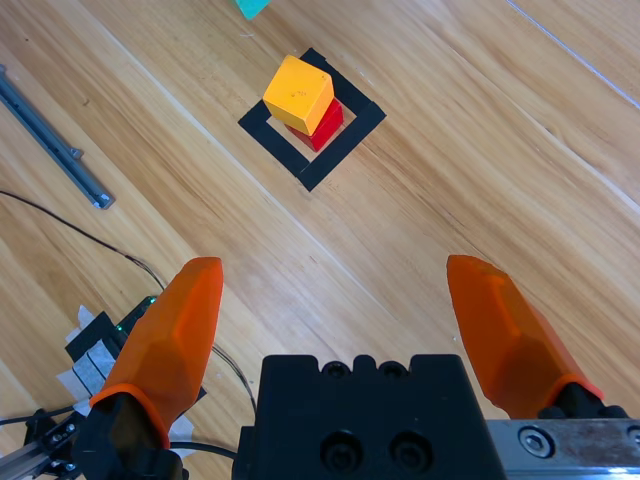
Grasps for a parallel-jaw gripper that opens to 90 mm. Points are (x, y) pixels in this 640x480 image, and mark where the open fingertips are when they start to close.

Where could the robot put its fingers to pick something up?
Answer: [[297, 56], [312, 153]]

